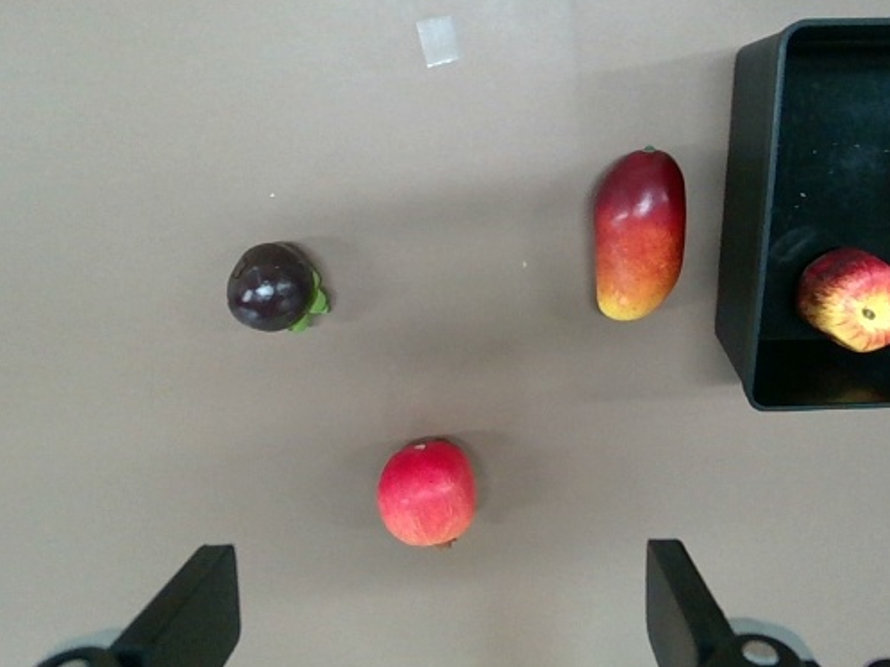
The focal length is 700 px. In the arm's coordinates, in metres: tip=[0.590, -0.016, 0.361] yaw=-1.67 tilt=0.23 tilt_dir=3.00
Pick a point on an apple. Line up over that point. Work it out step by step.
Apple: pixel (855, 297)
Where the gripper would land: (479, 224)
Error right in the image ≈ 0.252 m
Error up in the image ≈ -0.039 m
Image right, in the arm's axes = (cos(yaw), sin(yaw)) = (cos(-1.67), sin(-1.67)) = (-0.099, -0.995)
Image up, in the arm's axes = (-sin(yaw), cos(yaw)) = (0.995, -0.099)
Move = error right * image right + error up * image up = 0.252 * (-0.099, -0.995) + (-0.039) * (0.995, -0.099) = (-0.064, -0.247) m
Target = tip + move = (0.590, -0.016) + (-0.064, -0.247) = (0.526, -0.263) m
Length of the move = sqrt((-0.064)^2 + (-0.247)^2) = 0.255 m
Lined up before the move (within 0.02 m)? 0.255 >= 0.02, so no
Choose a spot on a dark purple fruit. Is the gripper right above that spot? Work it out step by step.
Dark purple fruit: pixel (276, 295)
Where the gripper would land: (479, 224)
Error right in the image ≈ -0.139 m
Error up in the image ≈ -0.036 m
Image right, in the arm's axes = (cos(yaw), sin(yaw)) = (cos(-1.67), sin(-1.67)) = (-0.099, -0.995)
Image up, in the arm's axes = (-sin(yaw), cos(yaw)) = (0.995, -0.099)
Move = error right * image right + error up * image up = -0.139 * (-0.099, -0.995) + (-0.036) * (0.995, -0.099) = (-0.022, 0.142) m
Target = tip + move = (0.590, -0.016) + (-0.022, 0.142) = (0.568, 0.126) m
Length of the move = sqrt((-0.022)^2 + 0.142^2) = 0.144 m
Lined up (within 0.02 m)? 0.144 >= 0.02, so no
